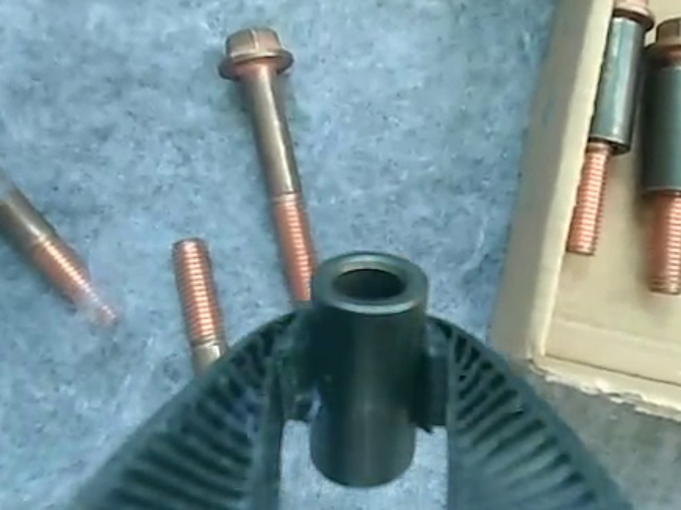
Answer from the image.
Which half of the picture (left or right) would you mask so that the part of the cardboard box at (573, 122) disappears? Right.
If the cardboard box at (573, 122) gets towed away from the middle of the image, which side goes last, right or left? Left.
